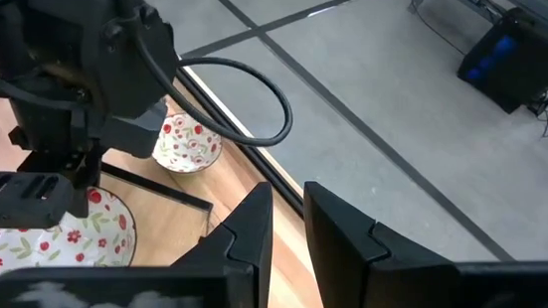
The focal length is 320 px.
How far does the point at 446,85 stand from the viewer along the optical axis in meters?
2.339

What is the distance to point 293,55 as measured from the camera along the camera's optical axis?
2.181m

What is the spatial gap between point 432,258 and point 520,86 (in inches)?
106.52

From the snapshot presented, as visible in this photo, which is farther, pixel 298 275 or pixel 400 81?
pixel 400 81

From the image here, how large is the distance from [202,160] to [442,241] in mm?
1482

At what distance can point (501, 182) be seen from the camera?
1943mm

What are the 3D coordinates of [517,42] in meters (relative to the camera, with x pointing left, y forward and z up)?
(-1.548, 2.073, 0.712)

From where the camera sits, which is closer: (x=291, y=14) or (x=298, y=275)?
(x=298, y=275)

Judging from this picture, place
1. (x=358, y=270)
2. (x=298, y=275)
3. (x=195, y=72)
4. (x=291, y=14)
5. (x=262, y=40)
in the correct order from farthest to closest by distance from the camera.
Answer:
1. (x=291, y=14)
2. (x=262, y=40)
3. (x=195, y=72)
4. (x=298, y=275)
5. (x=358, y=270)

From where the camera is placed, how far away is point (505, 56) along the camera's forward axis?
215.4 centimetres

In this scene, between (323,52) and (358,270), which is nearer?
(358,270)

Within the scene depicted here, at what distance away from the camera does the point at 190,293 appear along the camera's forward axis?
3.4cm

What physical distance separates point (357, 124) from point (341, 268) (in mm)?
1953

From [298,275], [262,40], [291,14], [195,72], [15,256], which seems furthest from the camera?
[291,14]

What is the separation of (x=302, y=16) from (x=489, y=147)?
1.568 m

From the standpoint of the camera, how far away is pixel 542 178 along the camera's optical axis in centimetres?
203.7

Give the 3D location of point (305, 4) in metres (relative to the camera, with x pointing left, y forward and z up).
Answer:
(-0.251, 2.546, 1.185)

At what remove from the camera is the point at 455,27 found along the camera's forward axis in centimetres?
280.8

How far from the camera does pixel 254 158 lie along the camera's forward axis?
2.021 feet

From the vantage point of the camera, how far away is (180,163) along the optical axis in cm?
58.1

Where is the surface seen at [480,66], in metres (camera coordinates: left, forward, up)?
(-1.452, 2.291, 0.619)

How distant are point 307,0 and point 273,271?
251.5 centimetres

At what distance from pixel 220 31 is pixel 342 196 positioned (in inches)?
53.25
